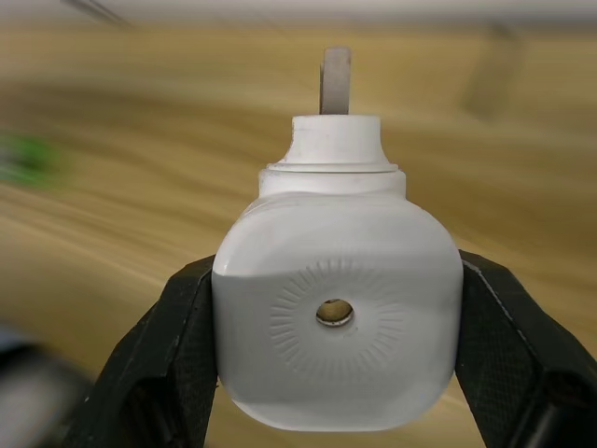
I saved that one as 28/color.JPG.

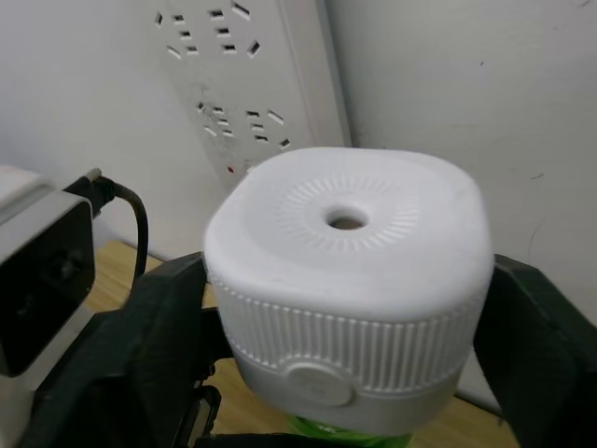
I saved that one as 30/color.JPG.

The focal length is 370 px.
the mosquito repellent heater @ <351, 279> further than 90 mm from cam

No.

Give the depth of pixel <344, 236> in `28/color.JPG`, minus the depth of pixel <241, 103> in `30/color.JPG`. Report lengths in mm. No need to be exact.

-85 mm.

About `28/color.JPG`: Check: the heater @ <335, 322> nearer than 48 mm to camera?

No.

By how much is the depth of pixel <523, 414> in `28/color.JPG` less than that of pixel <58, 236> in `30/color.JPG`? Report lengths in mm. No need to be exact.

40 mm.

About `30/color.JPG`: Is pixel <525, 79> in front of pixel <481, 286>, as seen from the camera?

No.

